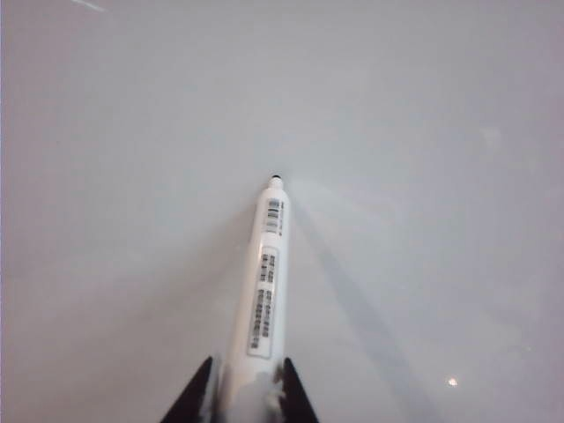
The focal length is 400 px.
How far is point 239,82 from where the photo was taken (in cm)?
19.9

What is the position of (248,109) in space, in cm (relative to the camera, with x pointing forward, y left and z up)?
(20.3, 1.9, 5.1)

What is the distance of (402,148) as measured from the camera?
7.02 inches

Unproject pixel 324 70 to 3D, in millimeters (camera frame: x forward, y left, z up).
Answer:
(182, -17, 63)

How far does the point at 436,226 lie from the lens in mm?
179

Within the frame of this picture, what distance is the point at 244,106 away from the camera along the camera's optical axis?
0.667 ft

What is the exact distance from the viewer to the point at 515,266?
167 millimetres

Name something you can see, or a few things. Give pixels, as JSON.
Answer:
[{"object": "marker pen", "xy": [263, 300]}]

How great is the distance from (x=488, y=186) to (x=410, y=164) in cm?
3.3

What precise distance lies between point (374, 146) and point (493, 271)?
0.243 feet

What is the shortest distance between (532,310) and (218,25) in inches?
7.46

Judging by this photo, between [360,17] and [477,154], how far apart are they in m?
0.07

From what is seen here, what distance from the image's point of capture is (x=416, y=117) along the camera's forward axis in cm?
17.3

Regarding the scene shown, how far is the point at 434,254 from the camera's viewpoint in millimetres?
181

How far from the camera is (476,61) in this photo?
0.16 metres
